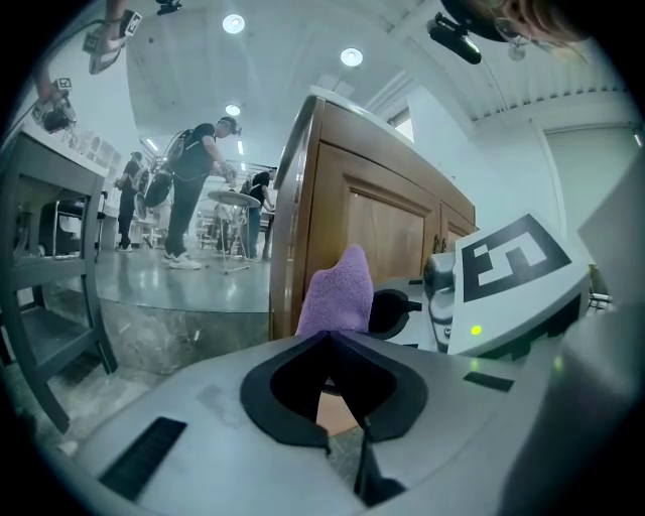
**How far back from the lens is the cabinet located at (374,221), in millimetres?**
206 millimetres.

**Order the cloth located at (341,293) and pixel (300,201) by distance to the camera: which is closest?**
The cloth located at (341,293).

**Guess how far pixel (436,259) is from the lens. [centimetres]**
9.5 centimetres.

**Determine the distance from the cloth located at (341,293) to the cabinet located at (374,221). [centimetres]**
12.6 centimetres.

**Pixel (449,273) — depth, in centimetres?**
8.4 centimetres.

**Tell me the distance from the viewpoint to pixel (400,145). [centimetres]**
21.2 centimetres.

